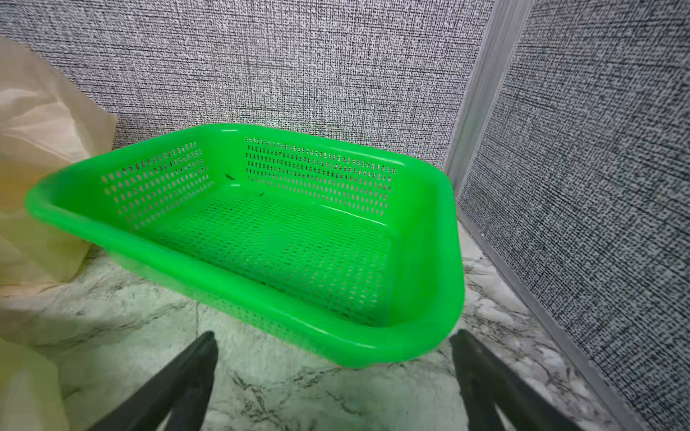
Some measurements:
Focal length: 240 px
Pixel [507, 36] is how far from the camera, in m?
0.356 metres
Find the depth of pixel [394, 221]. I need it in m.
0.344 metres
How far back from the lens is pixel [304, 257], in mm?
300 millimetres
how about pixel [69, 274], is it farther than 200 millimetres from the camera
yes
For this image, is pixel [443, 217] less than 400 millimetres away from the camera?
yes
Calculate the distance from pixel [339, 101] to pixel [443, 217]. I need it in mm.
316 millimetres
